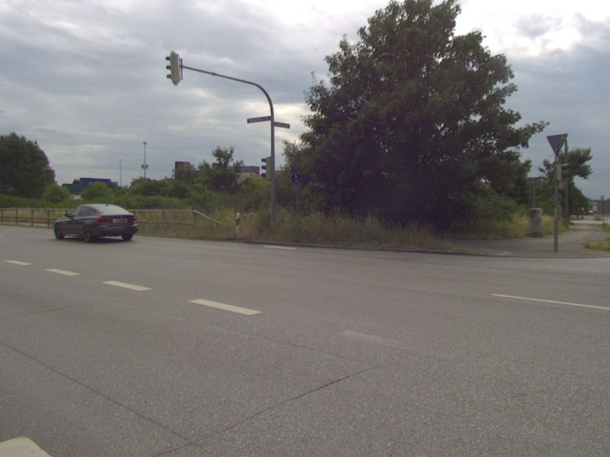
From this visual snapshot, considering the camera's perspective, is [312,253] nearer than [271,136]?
Yes

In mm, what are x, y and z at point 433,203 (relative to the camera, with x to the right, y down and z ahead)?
(5652, -1065, 21972)

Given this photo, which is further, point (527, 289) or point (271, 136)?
point (271, 136)

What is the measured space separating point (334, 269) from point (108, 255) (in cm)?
737

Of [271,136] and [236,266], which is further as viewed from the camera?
[271,136]

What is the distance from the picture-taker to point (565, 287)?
28.6 feet

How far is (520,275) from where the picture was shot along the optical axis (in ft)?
34.9

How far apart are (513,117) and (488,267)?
9435mm

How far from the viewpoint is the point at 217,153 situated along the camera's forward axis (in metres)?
58.8

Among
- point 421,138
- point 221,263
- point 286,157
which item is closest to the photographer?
point 221,263

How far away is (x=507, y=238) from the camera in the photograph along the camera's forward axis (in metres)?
22.7

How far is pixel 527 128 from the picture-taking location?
20.2 metres

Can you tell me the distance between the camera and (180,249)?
54.4 ft

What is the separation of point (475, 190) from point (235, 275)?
14090 millimetres

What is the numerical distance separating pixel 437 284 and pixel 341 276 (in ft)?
6.80

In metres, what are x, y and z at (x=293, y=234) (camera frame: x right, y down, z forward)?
(-0.40, 0.21, 17.87)

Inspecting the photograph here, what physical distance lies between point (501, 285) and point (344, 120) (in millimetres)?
15019

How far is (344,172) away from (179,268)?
12223 millimetres

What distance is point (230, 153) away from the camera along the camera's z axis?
195 feet

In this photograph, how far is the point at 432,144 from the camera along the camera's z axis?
19512 mm

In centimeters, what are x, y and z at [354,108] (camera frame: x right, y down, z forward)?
(240, -563, 2389)

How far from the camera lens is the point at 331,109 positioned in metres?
22.0

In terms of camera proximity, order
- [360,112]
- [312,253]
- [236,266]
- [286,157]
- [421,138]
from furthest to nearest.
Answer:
[286,157]
[360,112]
[421,138]
[312,253]
[236,266]
